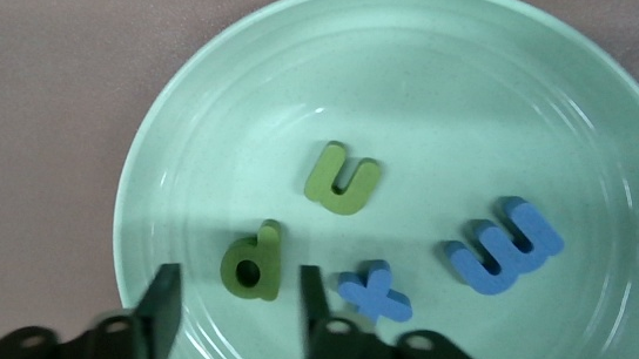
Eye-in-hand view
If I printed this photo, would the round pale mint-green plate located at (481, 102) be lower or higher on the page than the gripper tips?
higher
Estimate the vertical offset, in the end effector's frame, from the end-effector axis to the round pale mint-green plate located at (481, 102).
7.3 centimetres up
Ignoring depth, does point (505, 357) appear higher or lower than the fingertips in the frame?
lower
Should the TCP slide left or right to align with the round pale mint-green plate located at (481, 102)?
right
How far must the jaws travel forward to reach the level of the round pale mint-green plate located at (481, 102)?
0.7 centimetres
